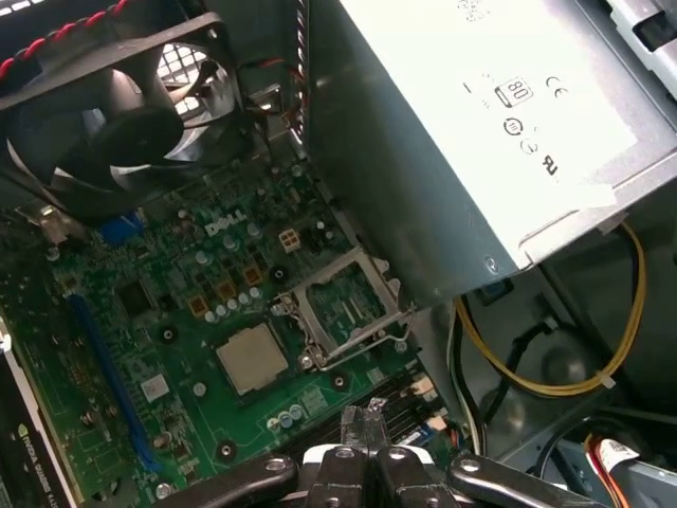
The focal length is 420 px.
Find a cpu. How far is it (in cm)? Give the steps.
Pixel: (253, 357)
Edges: (238, 331), (265, 385)
Apparent size = √((265 − 238)² + (385 − 331)²) = 60 px
Physical size ≈ 3.5 cm
Distance from the camera = focal length × physical size ÷ apparent size = 420 × 3.5 ÷ 60 = 24.5 cm
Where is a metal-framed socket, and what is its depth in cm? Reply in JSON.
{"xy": [343, 301], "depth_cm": 26.4}
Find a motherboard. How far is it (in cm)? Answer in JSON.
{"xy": [180, 349], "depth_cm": 24.9}
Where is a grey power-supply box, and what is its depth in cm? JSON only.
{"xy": [476, 138], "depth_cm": 13.6}
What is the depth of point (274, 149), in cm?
26.9
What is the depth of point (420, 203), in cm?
16.9
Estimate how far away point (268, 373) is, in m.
0.243
